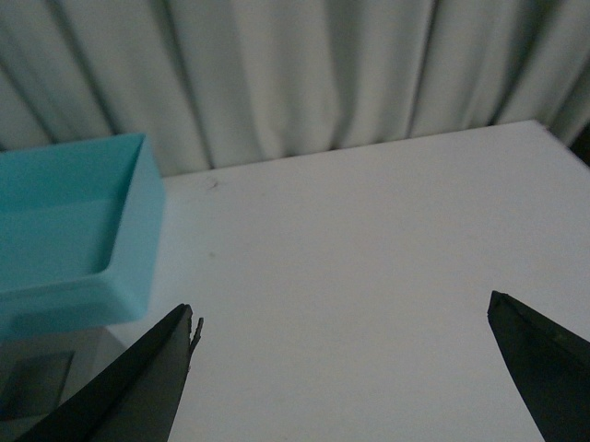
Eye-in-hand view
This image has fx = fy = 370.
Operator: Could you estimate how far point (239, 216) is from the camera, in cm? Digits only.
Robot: 50.1
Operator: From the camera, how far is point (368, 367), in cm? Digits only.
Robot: 35.4
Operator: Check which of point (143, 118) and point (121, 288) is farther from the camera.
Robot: point (143, 118)
